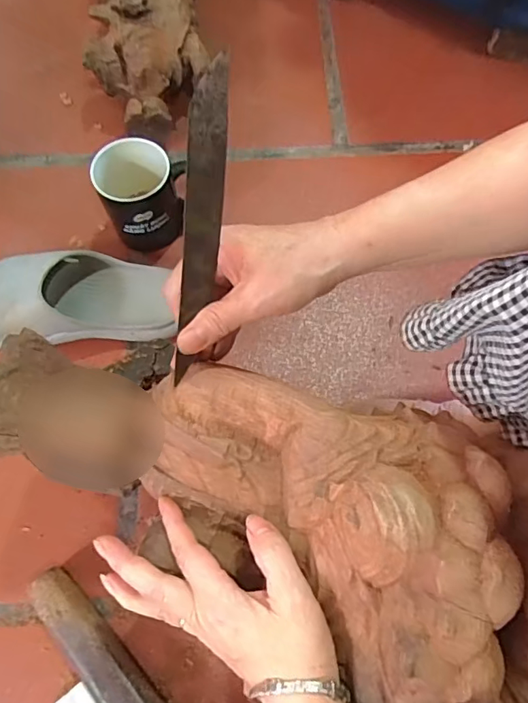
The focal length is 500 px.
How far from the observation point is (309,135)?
2.189 ft

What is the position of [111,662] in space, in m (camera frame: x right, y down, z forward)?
(-0.126, 0.259, 0.419)

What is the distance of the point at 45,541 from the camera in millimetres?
481

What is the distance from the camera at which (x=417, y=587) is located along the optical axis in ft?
0.880

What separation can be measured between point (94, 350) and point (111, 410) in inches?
8.71

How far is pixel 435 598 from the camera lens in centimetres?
26.1

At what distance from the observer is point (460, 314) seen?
29.3 cm

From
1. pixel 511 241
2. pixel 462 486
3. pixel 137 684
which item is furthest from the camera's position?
pixel 137 684

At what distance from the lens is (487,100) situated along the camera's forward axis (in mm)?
770

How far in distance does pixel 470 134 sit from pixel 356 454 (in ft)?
2.356

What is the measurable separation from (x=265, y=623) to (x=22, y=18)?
2.681 feet

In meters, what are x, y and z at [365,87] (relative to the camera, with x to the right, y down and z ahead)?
(0.159, -0.416, 0.794)

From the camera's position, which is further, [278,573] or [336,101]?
[336,101]

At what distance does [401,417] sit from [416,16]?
2.028 ft

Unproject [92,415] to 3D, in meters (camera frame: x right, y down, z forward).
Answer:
(-0.114, 0.042, 0.334)

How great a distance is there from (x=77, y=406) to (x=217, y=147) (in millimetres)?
185

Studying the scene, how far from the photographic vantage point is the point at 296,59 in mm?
690

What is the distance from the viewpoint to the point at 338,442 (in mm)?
316

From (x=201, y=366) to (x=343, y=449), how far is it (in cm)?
10.7

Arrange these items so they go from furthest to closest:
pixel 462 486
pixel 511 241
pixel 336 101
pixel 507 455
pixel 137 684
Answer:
pixel 336 101
pixel 137 684
pixel 507 455
pixel 511 241
pixel 462 486

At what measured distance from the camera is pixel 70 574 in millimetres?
465

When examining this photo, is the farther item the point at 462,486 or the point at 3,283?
the point at 3,283
